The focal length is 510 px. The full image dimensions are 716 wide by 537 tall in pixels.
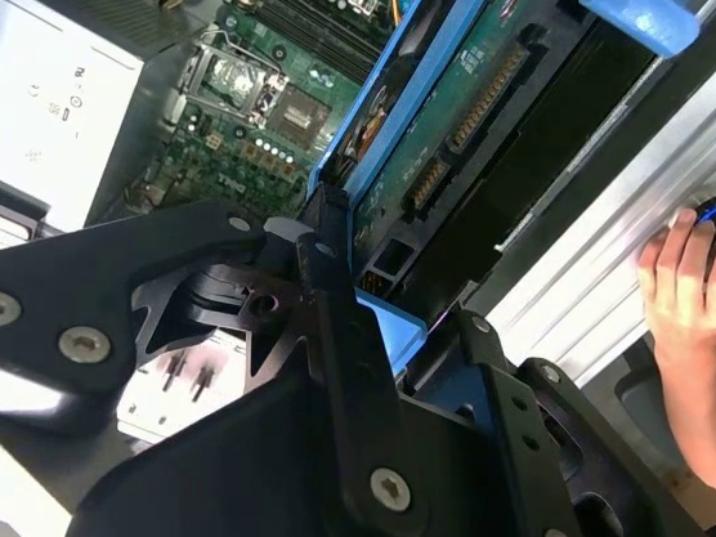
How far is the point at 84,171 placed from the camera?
0.304m

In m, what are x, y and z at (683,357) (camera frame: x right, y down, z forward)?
(0.348, 0.095, 0.554)

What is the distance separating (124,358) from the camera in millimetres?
67

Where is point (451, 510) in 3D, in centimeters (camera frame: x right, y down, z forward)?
(1.3, 3.4, 7.3)

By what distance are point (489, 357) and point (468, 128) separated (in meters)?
0.052

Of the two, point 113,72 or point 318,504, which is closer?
point 318,504

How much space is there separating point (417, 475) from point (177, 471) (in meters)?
0.031

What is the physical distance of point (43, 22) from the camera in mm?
260

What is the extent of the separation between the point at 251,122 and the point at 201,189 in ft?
0.266

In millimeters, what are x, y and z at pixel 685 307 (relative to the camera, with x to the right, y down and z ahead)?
(306, 36, 482)

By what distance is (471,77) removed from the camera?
11.7 centimetres

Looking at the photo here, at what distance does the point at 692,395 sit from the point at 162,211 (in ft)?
2.198

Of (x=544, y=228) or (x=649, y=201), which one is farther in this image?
(x=649, y=201)

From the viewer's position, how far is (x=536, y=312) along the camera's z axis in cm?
56.6

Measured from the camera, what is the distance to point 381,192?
143 millimetres

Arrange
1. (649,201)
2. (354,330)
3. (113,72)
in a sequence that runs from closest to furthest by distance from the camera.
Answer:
1. (354,330)
2. (113,72)
3. (649,201)

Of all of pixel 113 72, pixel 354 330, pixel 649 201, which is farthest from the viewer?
pixel 649 201

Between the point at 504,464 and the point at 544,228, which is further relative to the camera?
the point at 544,228

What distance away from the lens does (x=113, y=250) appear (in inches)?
3.26

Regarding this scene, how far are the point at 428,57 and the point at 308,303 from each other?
0.086 metres

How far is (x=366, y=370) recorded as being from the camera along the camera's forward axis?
0.267 ft

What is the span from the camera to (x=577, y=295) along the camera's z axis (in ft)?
1.820

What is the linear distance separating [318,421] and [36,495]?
0.117ft
